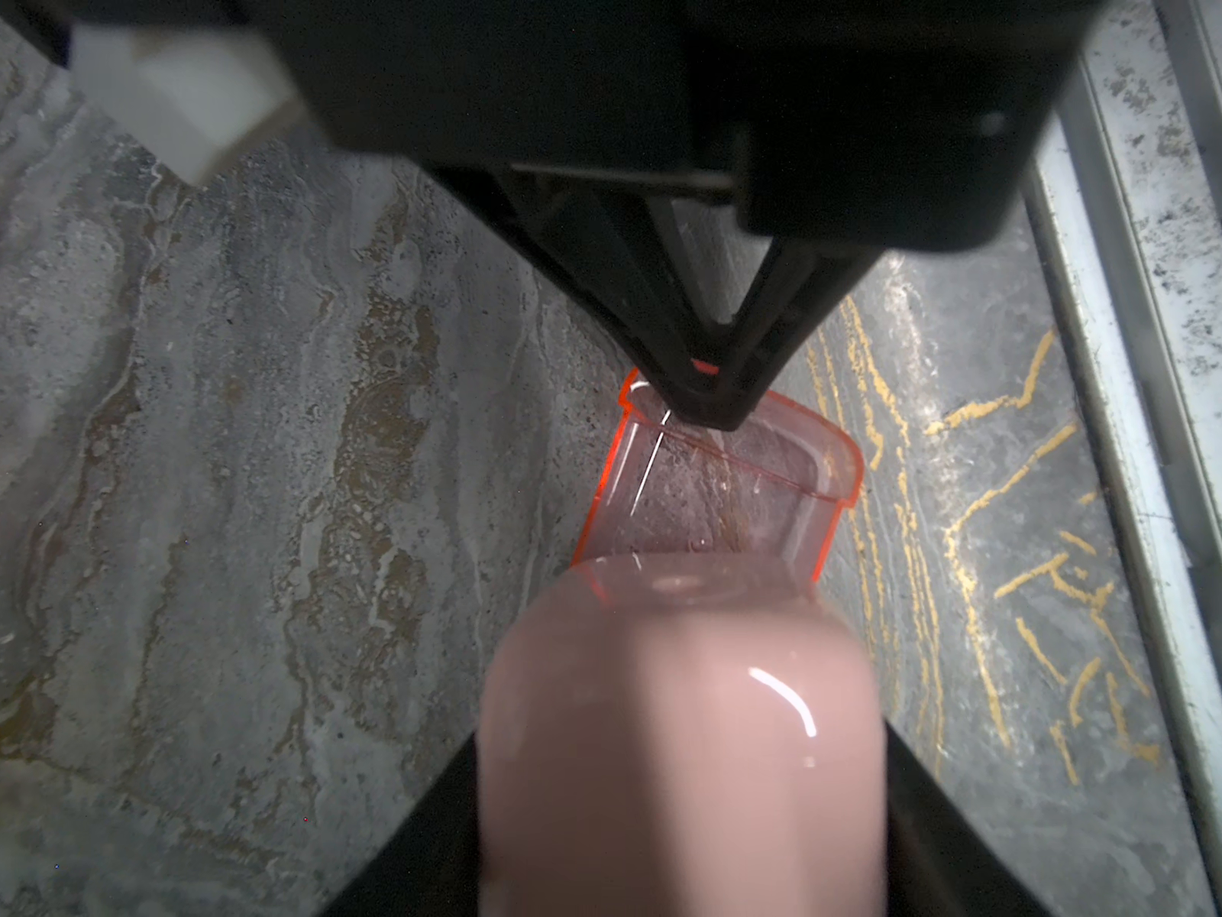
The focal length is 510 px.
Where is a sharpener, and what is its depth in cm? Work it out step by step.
Position in the image: (715, 497)
Edges: (605, 466), (850, 506)
Size in pixels = √((850 − 605)² + (506 − 466)²) = 248 px
Real size ≈ 6.7 cm
Distance = focal length × real size / size in pixels = 510 × 6.7 / 248 = 13.8 cm
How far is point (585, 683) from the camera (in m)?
0.06
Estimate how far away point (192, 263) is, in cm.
15.8
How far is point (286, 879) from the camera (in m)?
0.14
